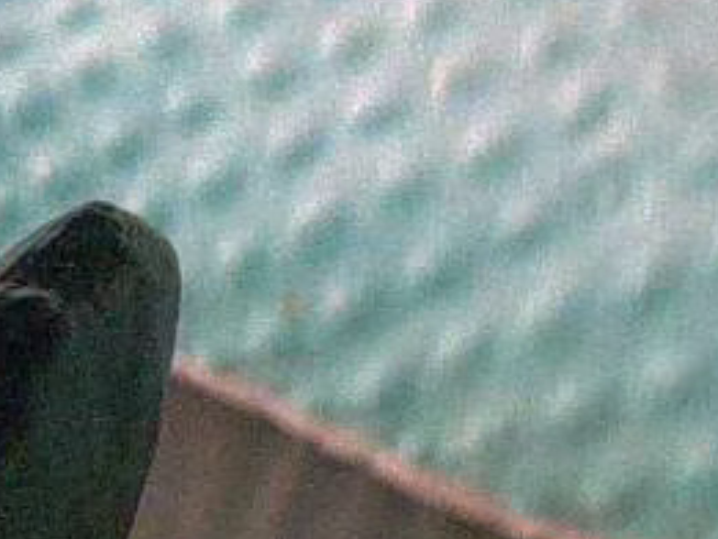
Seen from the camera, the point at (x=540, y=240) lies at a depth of 208mm.
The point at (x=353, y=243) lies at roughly 222mm from the camera.
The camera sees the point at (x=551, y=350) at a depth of 205mm.
